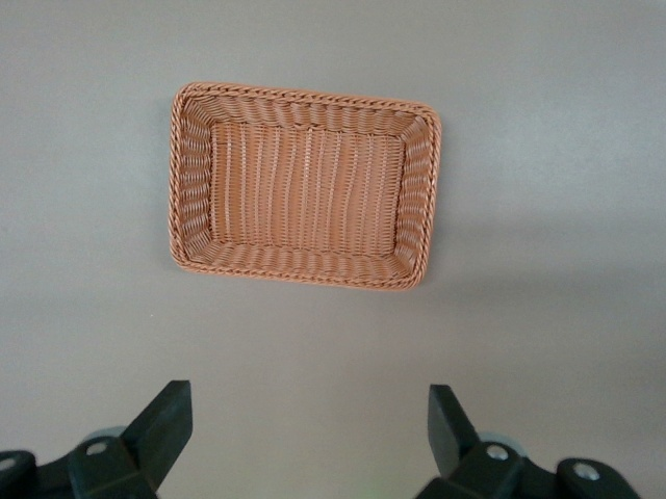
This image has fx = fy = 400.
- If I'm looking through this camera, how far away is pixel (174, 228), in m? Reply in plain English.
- Roughly 0.528 metres.
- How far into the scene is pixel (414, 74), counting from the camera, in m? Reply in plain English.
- 0.556 metres from the camera.
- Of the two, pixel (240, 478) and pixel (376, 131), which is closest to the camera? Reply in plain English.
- Pixel (376, 131) is closest.
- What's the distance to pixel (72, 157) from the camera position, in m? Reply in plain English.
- Approximately 0.572 metres.
